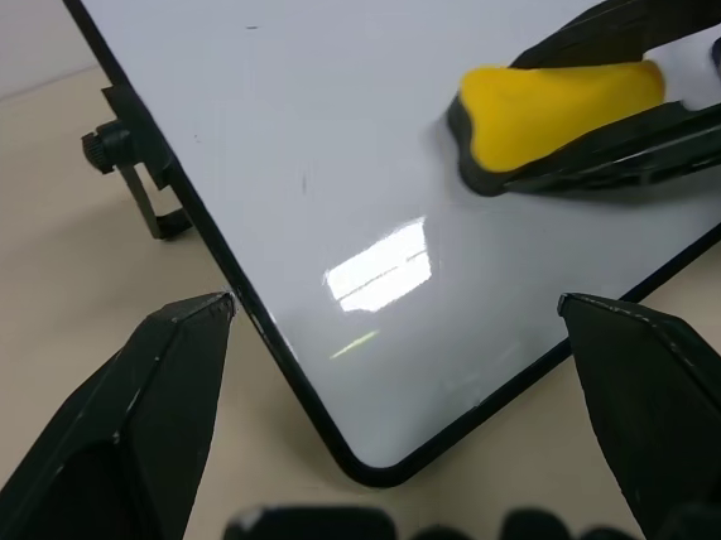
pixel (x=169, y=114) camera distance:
15 cm
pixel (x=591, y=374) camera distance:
9 cm
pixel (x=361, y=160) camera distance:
16 cm
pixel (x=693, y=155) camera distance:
14 cm
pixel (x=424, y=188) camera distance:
16 cm
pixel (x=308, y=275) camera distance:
14 cm
